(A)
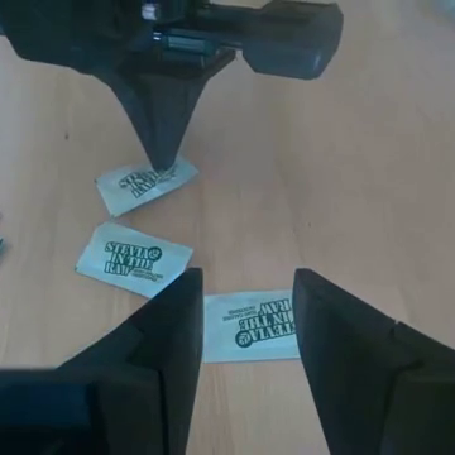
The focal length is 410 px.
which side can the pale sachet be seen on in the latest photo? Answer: left
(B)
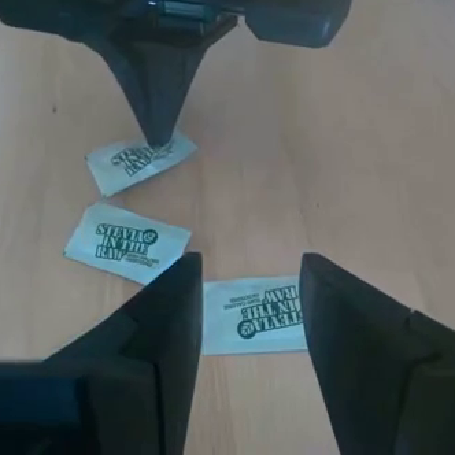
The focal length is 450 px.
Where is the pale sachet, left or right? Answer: left
